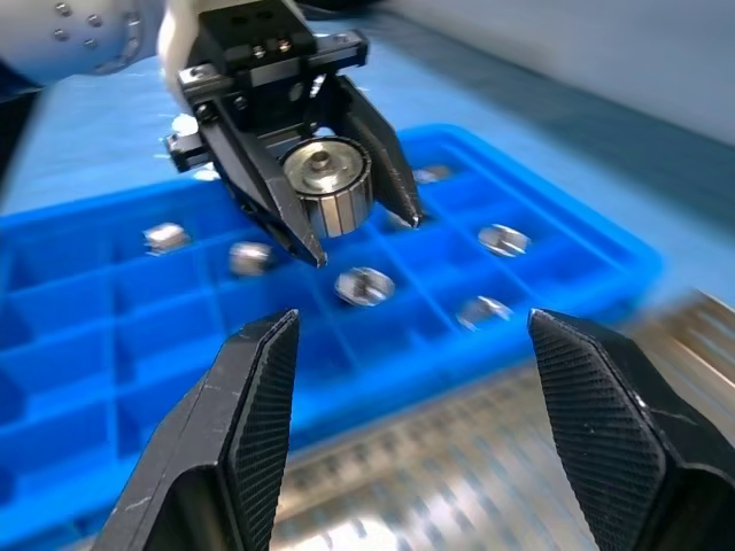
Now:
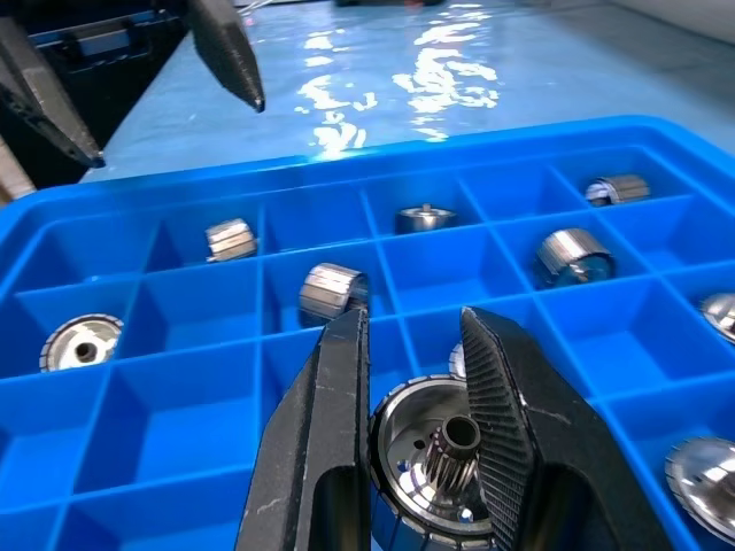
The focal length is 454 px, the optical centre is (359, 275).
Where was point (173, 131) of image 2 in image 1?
[71, 162]
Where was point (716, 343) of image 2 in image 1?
[483, 254]
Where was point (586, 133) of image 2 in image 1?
[405, 138]
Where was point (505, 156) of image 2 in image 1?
hidden
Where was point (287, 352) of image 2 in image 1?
[227, 301]
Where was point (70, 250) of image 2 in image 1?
[27, 263]
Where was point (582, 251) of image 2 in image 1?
hidden
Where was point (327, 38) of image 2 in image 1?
hidden
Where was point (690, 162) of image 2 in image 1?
[470, 152]
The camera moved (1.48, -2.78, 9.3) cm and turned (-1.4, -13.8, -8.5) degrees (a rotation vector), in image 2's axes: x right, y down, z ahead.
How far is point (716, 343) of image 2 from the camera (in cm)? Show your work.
In image 1: (483, 254)
Lens distortion: small
Corrected for the turn = (483, 254) rotated by (1.4, 13.8, 8.5) degrees = (614, 269)
Shift in x = 614 − 716 = -102 px
Pixels from centre = 614 − 359 = 255 px
Depth = (focal length × move right − pixels from centre × move ahead) ÷ shift = (454 × 1.48 − 255 × 9.3) ÷ (-102) = (671.92 − 2371.5) ÷ (-102) = -1699.58 ÷ (-102) = 16.7 cm
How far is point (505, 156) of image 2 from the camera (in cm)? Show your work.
In image 1: hidden, so can't triangulate
Estimated depth ≈ 23.4 cm
